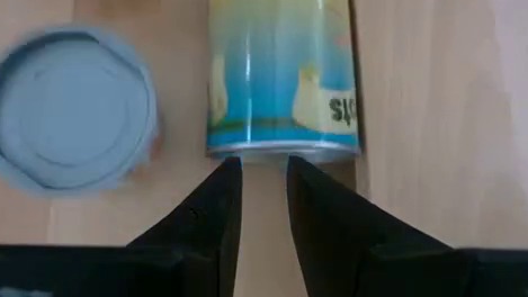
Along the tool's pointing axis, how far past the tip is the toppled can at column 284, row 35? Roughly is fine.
Close to 5 centimeters.
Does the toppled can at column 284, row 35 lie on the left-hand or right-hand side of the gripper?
My answer: right.
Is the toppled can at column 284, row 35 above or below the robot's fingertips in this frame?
In the frame, the toppled can at column 284, row 35 is above the robot's fingertips.
